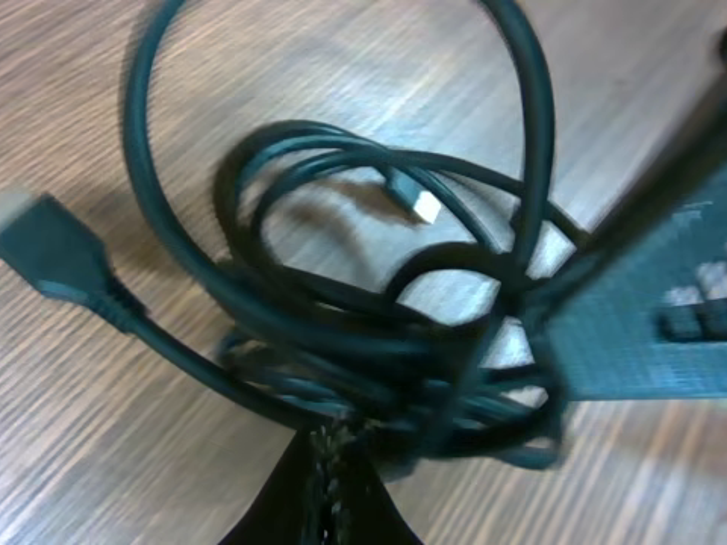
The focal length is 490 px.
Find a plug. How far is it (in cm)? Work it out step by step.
Position in the image: (44, 242)
Edges: (36, 290), (89, 230)
Apparent size = √((89 - 36)² + (290 - 230)²) = 80 px
Real size ≈ 1.9 cm
Distance = focal length · real size / apparent size = 490 · 1.9 / 80 = 11.6 cm
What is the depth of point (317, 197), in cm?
20.8
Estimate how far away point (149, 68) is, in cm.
18.1
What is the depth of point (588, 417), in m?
0.256
